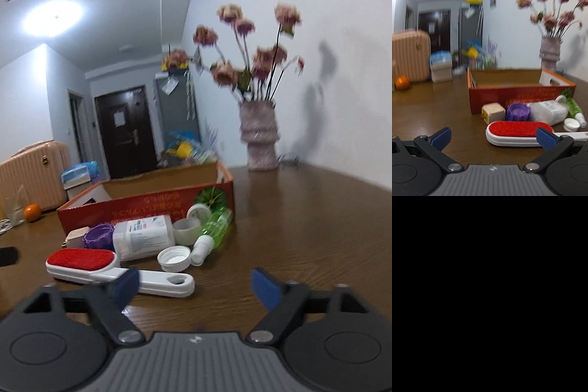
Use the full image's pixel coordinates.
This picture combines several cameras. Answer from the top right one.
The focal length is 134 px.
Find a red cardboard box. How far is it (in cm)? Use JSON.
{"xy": [512, 97], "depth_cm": 33.9}
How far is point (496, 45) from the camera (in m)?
2.20
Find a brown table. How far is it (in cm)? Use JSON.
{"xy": [423, 111], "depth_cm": 33.3}
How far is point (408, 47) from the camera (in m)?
0.47
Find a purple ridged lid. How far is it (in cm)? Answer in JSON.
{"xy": [519, 111], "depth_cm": 29.3}
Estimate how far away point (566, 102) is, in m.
0.36
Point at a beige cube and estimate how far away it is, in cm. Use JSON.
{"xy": [493, 111], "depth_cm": 29.4}
